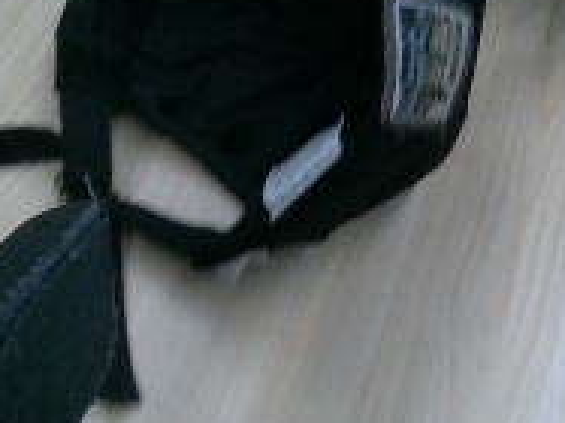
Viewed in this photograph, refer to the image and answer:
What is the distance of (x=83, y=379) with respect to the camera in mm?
87

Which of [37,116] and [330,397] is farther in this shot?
[37,116]

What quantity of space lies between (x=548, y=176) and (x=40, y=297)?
0.765 feet

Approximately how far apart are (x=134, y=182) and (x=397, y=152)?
0.12 meters

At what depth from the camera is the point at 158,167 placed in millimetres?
265

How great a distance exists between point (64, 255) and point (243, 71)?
8.46 inches

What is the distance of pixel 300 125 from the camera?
0.28 metres

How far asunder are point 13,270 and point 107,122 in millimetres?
181

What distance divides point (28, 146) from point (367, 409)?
170mm

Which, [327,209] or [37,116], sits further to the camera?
[37,116]

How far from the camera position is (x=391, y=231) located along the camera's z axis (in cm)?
24.8

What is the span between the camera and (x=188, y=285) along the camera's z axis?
0.23 meters

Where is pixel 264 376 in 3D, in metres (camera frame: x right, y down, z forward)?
(-0.006, 0.054, 0.216)

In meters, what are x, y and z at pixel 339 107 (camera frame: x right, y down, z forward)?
(0.025, -0.045, 0.280)

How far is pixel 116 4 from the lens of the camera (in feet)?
0.97

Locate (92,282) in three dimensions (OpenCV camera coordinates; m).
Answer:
(-0.026, 0.010, 0.090)

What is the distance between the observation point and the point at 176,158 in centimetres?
26.8

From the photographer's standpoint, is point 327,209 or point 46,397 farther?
point 327,209

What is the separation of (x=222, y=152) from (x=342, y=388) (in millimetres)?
105

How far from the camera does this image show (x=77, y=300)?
85 millimetres

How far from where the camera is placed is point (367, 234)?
0.811 feet

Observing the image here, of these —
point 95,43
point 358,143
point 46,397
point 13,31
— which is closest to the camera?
point 46,397

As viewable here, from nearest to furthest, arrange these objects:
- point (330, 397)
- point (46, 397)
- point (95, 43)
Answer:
point (46, 397)
point (330, 397)
point (95, 43)
